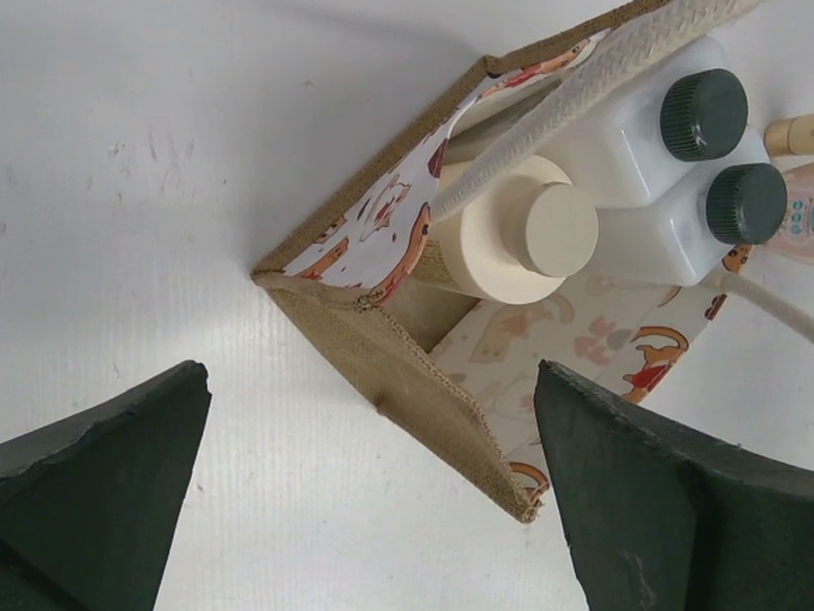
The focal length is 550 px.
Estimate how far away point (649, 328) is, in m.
0.29
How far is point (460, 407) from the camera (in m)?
0.23
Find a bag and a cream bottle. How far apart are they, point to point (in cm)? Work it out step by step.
Bag: pixel (373, 318), depth: about 21.1 cm
Cream bottle: pixel (528, 233), depth: about 22.1 cm
Offset across the image: about 7.1 cm
Depth offset = 22.1 - 21.1 = 1.0 cm
Total distance = sqrt(offset across the image^2 + depth offset^2) = sqrt(7.1^2 + 1.0^2) = 7.2 cm
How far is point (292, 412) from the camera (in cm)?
35.4
